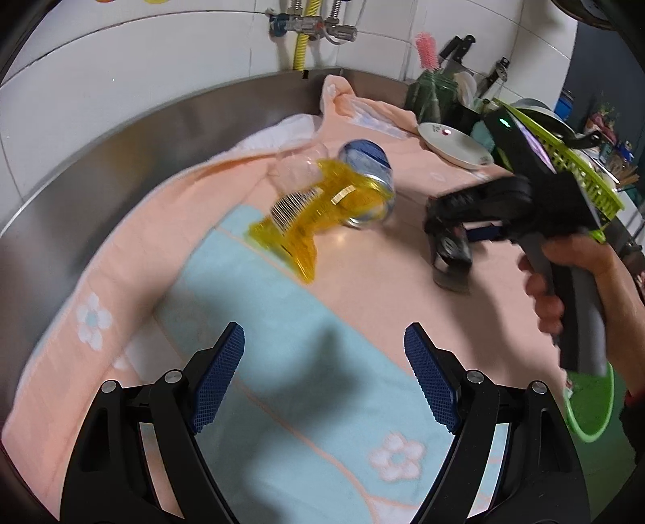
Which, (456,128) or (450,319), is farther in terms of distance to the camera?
(456,128)

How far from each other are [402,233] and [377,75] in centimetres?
44.7

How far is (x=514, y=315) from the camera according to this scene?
0.683ft

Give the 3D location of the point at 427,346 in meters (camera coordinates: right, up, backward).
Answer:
(0.041, -0.035, -0.090)

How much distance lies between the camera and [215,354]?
0.273ft

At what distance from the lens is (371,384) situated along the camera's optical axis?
0.516 feet

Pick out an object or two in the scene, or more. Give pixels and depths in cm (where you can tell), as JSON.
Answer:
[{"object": "wrapper", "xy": [319, 213], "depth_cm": 18.1}, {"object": "steel counter", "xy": [101, 181]}, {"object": "box", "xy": [452, 277], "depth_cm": 22.4}]

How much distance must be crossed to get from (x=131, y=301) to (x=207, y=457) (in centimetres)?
12.9

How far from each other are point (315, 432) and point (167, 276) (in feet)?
0.549

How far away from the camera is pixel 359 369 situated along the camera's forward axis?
6.45 inches

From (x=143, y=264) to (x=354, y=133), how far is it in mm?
419

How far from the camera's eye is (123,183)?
0.167 m

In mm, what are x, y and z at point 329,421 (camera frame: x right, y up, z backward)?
(3, -105, -138)

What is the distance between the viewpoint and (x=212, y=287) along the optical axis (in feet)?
0.625

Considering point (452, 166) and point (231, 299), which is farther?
point (452, 166)

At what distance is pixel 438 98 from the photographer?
0.480m

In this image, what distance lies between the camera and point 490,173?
430mm

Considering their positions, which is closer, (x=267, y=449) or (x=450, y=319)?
(x=267, y=449)
